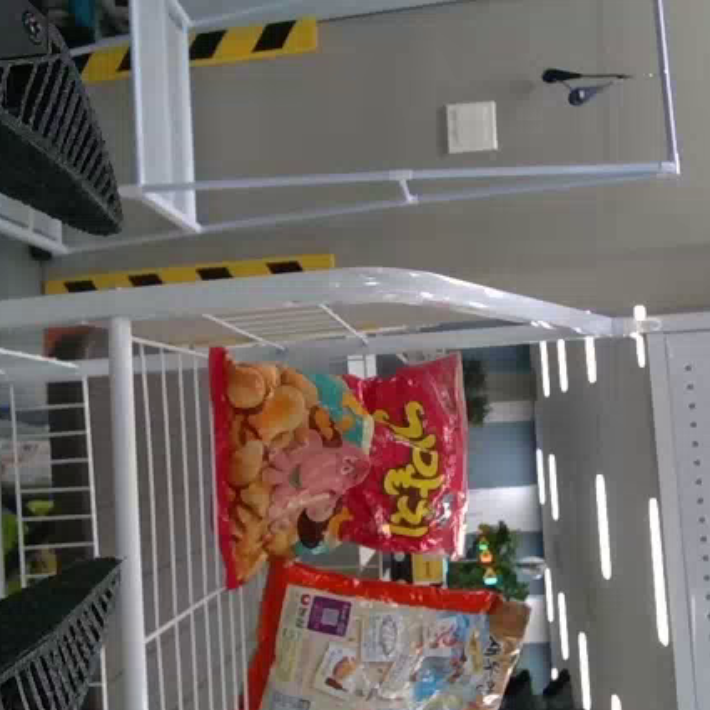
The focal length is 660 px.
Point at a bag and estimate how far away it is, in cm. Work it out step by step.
Pixel: (370, 667)
Edge pixels: (256, 655), (501, 691)
Apparent span = sqrt((501 - 256)^2 + (691 - 655)^2) = 248 px
Physical span ≈ 19.8 cm
Depth = focal length * physical span / apparent span = 660 * 19.8 / 248 = 52.7 cm
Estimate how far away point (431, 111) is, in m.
1.625
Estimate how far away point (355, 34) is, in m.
1.667
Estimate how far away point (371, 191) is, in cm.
162.4
